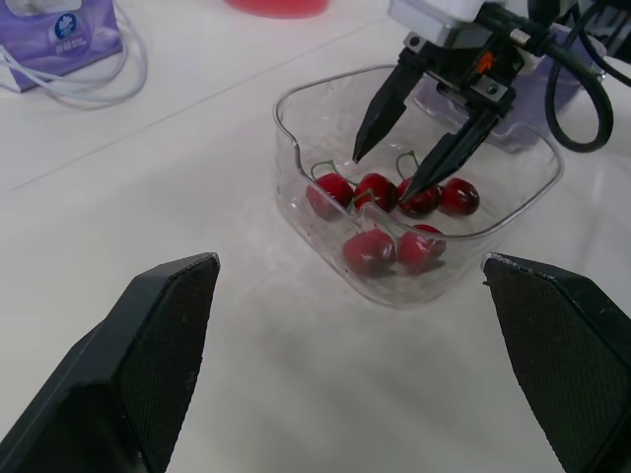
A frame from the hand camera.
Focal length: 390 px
(1) Is the red cherry wider than what fits between fingers that open to 0.5 inches?
Solution: yes
(2) Without touching the camera, which way should the red cherry be moved sideways so that it's centred horizontally in the frame?
Solution: left
